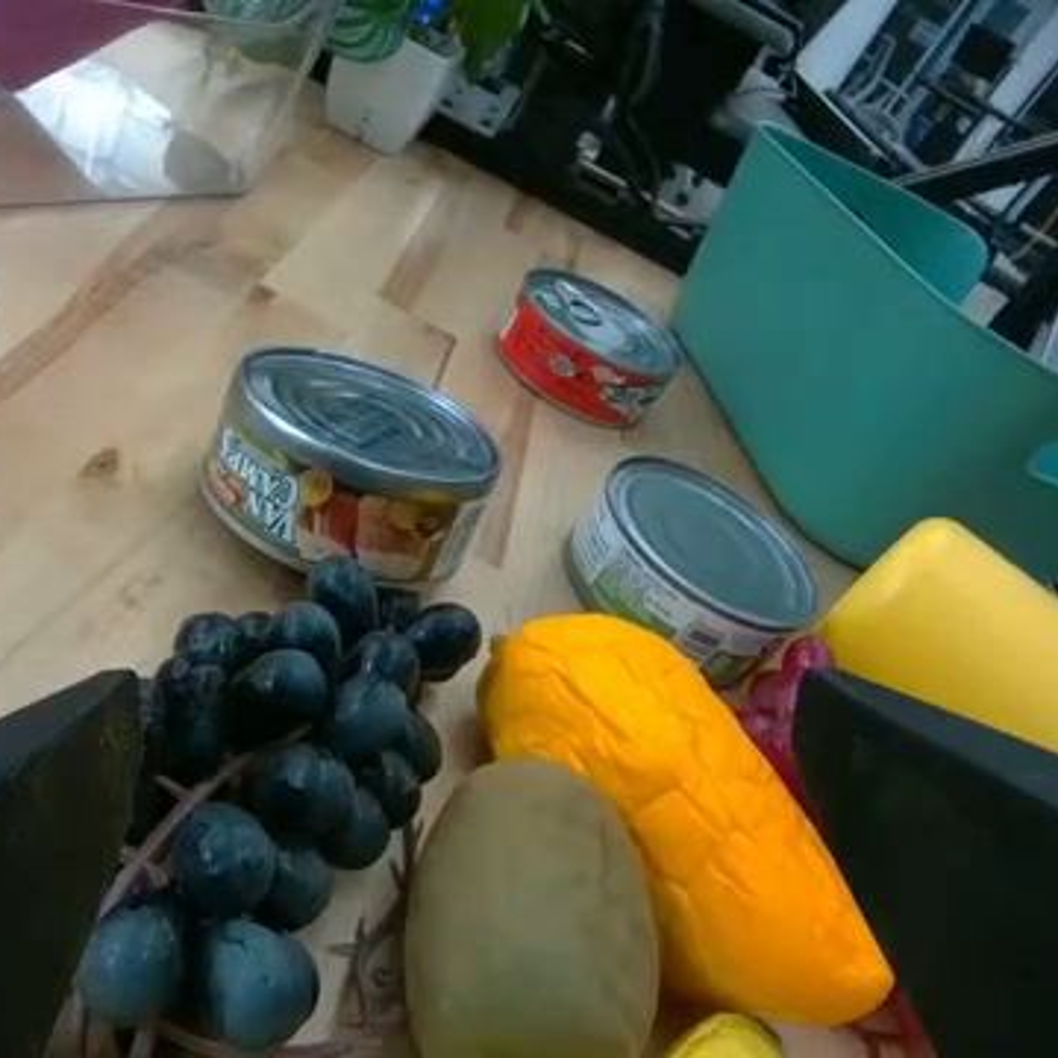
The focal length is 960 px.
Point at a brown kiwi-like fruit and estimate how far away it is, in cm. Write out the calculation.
Position in the image: (536, 900)
Edge pixels: (407, 909), (650, 909)
Size in pixels = 650 - 407 = 243 px
True size: about 4.8 cm
Distance = focal length * true size / size in pixels = 960 * 4.8 / 243 = 19.0 cm
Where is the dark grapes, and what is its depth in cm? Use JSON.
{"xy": [280, 771], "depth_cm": 18.0}
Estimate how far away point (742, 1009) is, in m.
0.205
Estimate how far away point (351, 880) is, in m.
0.209
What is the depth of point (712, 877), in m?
0.205
